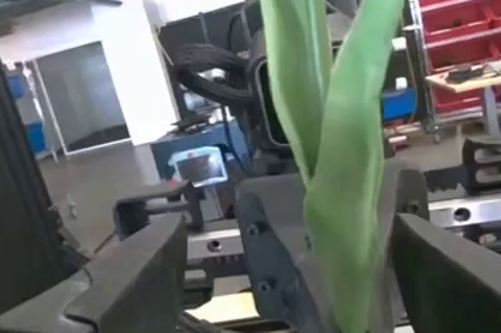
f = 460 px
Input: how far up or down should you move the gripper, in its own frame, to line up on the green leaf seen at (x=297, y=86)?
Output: 33 mm up
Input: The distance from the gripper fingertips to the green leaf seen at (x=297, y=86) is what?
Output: 34 mm
